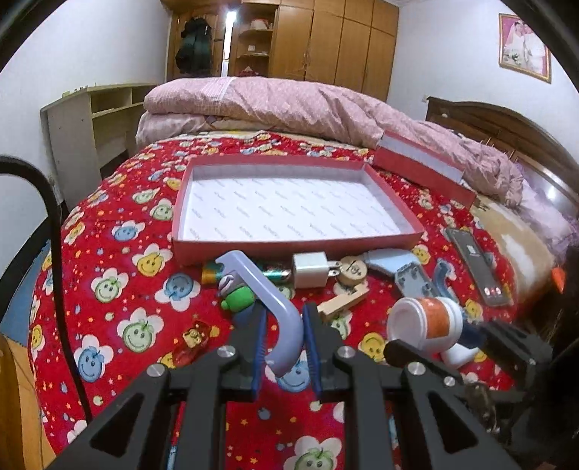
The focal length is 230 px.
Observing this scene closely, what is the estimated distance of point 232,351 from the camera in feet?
0.24

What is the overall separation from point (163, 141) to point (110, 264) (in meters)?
0.48

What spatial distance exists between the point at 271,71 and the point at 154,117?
2.21 m

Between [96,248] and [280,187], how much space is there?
246 millimetres

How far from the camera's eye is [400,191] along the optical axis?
1.288 feet

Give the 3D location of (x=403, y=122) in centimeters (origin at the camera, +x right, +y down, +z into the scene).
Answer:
(44.8, -44.6, 75.2)

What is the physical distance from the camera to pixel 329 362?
0.238 ft

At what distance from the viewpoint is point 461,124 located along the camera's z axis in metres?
1.43

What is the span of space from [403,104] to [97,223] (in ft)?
10.19

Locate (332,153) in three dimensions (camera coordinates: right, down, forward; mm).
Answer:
(110, -210, 559)

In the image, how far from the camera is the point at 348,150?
598 mm

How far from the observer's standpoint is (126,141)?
1.62 meters

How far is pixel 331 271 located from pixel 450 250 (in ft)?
0.70

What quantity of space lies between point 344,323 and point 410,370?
121 millimetres

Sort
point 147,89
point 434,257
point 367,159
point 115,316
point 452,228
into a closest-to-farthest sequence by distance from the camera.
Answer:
point 115,316 → point 434,257 → point 452,228 → point 367,159 → point 147,89

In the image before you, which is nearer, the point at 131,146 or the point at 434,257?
the point at 434,257

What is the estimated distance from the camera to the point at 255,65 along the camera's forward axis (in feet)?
8.05

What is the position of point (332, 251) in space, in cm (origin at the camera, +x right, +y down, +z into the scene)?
(4.0, 1.5, 21.5)

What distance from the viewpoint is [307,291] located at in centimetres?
19.9

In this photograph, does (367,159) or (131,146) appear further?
(131,146)

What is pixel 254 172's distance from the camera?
327mm

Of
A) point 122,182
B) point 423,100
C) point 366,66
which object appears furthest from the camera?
point 366,66

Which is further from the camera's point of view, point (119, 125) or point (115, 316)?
point (119, 125)
